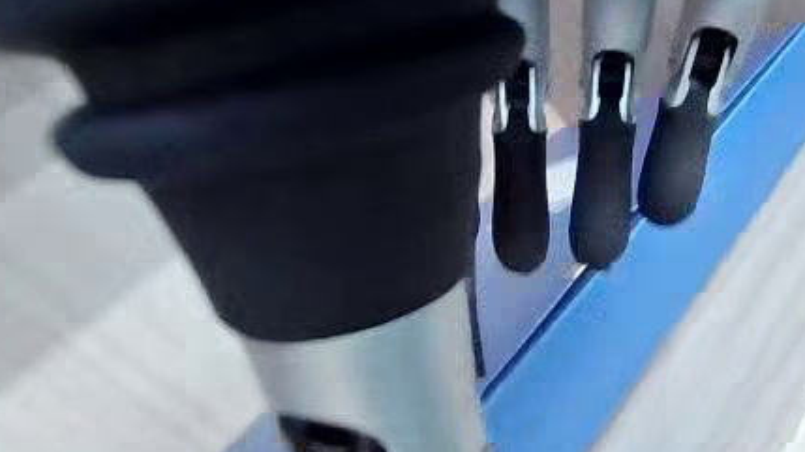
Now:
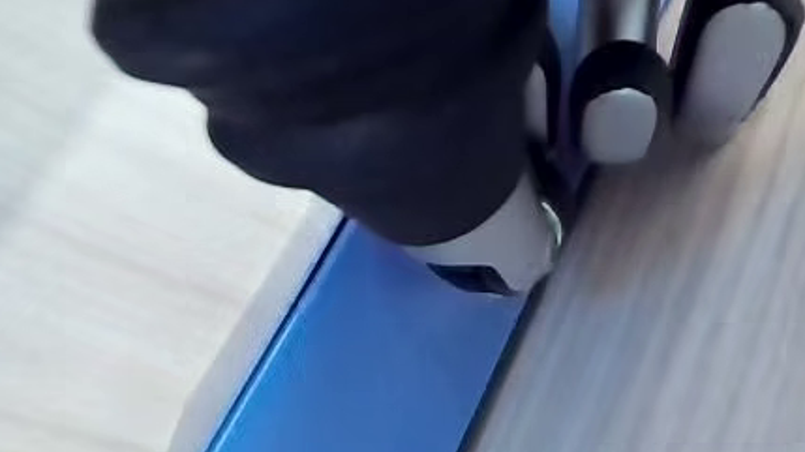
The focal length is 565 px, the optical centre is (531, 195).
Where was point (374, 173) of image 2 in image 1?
on the gripper
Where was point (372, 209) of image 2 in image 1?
on the gripper
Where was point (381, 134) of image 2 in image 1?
on the gripper
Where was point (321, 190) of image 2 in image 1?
on the gripper
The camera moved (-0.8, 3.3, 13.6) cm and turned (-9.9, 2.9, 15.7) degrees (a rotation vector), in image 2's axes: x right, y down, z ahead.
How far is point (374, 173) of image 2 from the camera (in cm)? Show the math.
Match in image 1: it moves with the camera, so can't triangulate
Depth ≈ 6.8 cm
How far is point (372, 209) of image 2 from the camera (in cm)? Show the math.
Match in image 1: it moves with the camera, so can't triangulate
Depth ≈ 7.6 cm
